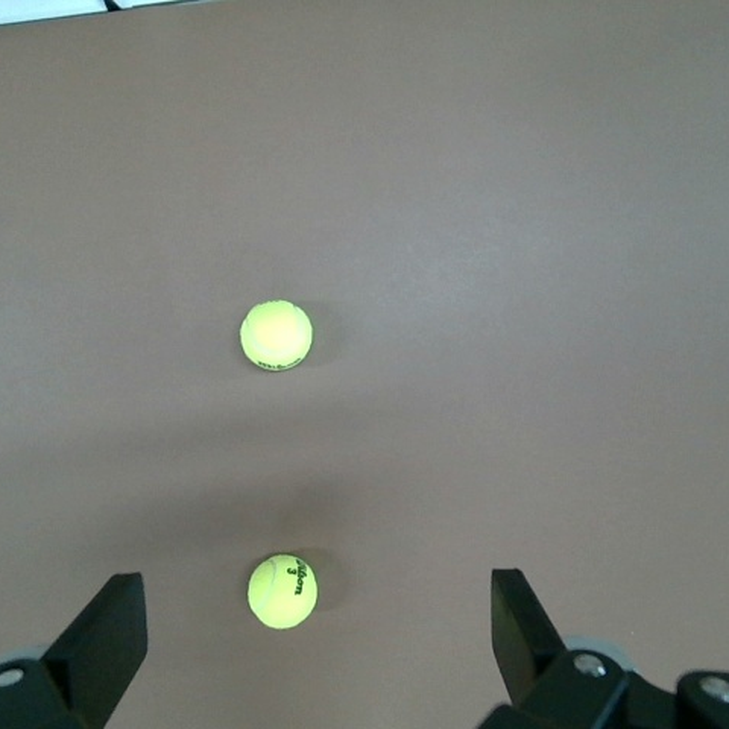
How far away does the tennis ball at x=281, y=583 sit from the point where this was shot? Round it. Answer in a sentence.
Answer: The depth of the tennis ball at x=281, y=583 is 22 in.
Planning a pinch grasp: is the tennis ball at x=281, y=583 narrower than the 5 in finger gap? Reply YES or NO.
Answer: YES.
